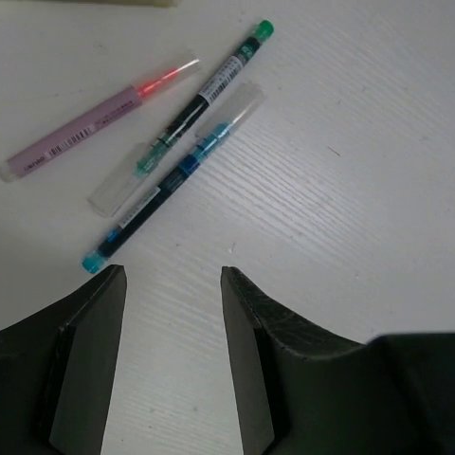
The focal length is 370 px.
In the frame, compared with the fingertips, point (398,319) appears lower.
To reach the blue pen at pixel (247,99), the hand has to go right.
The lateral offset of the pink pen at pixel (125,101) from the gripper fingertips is 3 centimetres left.
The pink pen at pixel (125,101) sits 20 centimetres from the camera.
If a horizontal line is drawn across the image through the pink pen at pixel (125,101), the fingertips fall below it.
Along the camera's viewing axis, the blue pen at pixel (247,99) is 22 centimetres out.
